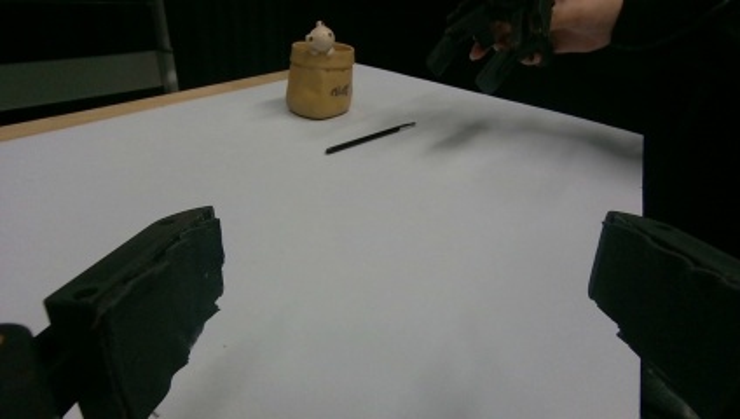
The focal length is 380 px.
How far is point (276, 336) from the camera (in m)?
0.19
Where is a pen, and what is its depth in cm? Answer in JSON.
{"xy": [402, 126], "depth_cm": 46.4}
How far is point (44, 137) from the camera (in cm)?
35.2
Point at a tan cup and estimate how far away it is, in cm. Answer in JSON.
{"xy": [320, 74], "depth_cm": 43.2}
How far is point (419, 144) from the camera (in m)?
0.43
